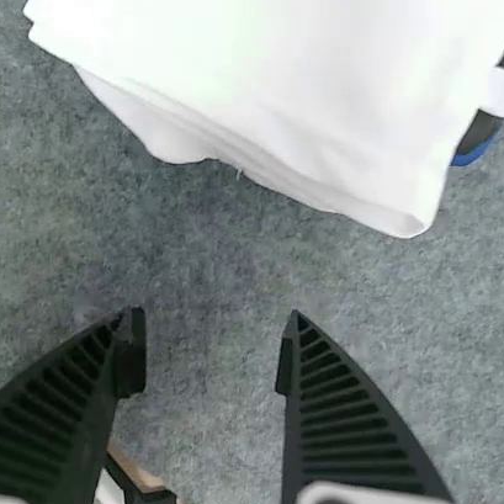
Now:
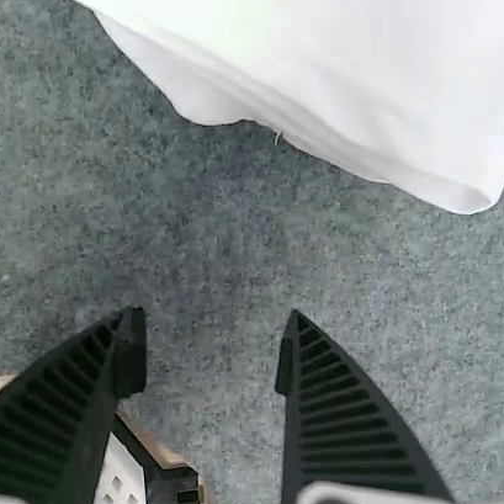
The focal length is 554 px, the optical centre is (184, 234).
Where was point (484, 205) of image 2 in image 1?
[420, 229]
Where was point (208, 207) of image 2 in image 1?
[181, 239]
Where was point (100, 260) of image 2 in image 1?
[80, 290]
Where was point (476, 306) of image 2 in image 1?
[431, 326]
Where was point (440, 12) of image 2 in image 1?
[373, 64]
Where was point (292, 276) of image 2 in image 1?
[260, 302]
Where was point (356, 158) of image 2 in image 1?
[307, 189]
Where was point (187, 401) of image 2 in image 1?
[165, 424]
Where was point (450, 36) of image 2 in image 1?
[382, 84]
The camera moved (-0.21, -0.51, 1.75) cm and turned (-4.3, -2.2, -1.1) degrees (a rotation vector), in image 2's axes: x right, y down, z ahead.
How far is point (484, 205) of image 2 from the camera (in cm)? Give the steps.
Same point in image 1: (420, 229)
Lens distortion: small
Corrected for the turn = (420, 229) rotated by (4.3, 2.2, 1.1) degrees = (447, 192)
Disparity in x = 447 − 484 = -37 px
Pixels from centre = 447 − 184 = 263 px
Depth = (focal length × move right − pixels from centre × move ahead) / disparity = (554 × (-0.21) − 263 × 1.75) / (-37) = (-116.34 − 460.25) / (-37) = -576.59 / (-37) = 15.6 cm
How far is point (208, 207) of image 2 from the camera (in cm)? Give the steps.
Same point in image 1: (181, 239)
Lens distortion: small
Corrected for the turn = (181, 239) rotated by (4.3, 2.2, 1.1) degrees = (203, 198)
Disparity in y = 198 − 207 = -9 px, too small to triangulate
Estimated depth ≈ 22.4 cm
